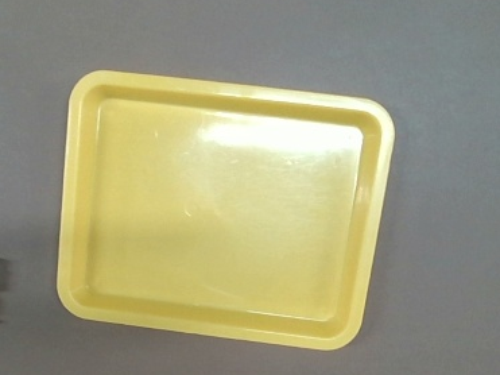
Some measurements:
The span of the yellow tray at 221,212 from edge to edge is 330 millimeters.
